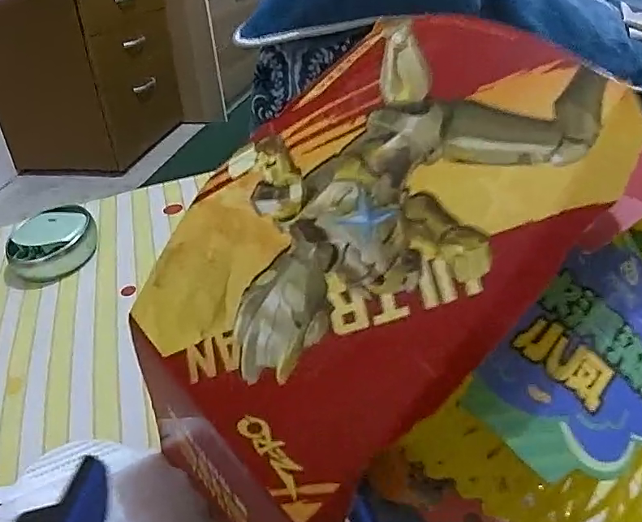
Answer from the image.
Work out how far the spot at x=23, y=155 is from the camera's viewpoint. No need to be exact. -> About 1.4 metres.
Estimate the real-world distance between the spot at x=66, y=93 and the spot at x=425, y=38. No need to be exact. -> About 1.4 metres.
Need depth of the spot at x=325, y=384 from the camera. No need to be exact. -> About 0.1 metres.
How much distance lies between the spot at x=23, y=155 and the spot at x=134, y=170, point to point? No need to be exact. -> About 0.4 metres.
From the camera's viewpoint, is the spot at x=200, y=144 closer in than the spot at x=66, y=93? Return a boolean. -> False
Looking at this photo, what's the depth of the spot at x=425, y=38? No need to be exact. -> About 0.1 metres.
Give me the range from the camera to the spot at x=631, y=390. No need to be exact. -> About 0.1 metres.
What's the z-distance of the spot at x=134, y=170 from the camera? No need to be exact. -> About 1.4 metres.
